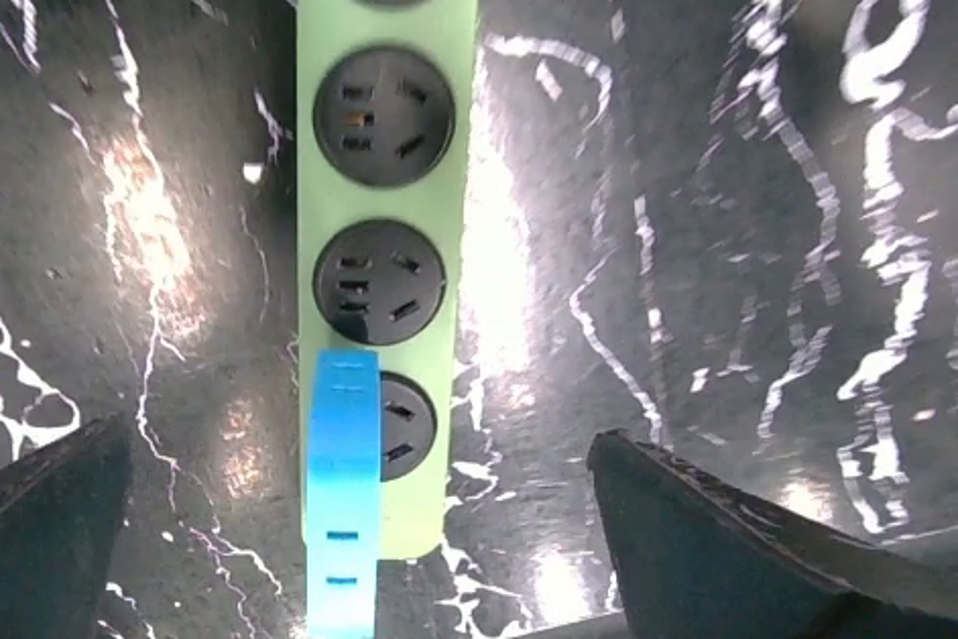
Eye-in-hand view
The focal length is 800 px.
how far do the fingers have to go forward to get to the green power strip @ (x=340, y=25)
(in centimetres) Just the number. 10.4
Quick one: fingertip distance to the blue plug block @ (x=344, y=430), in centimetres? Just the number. 2.8
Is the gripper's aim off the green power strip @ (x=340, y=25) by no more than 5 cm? Yes.
